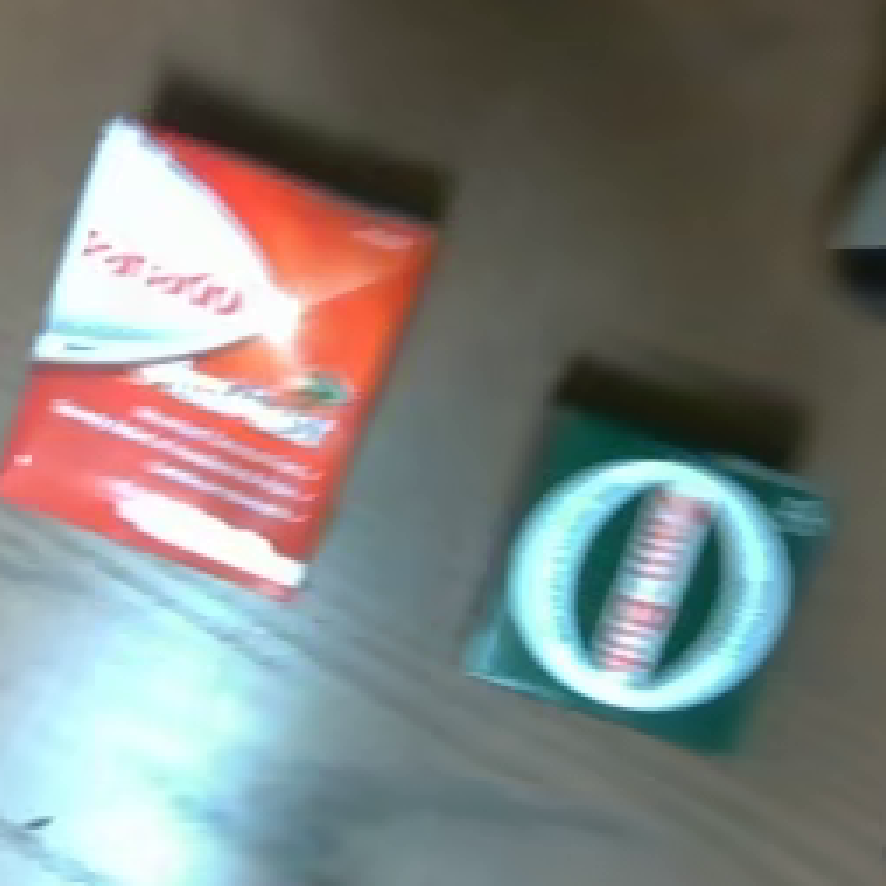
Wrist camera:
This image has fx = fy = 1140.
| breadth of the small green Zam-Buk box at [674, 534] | 6 cm |
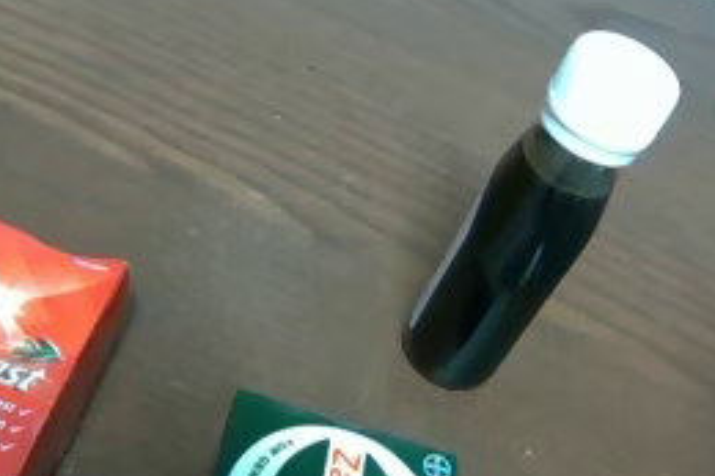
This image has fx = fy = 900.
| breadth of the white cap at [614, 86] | 3 cm |
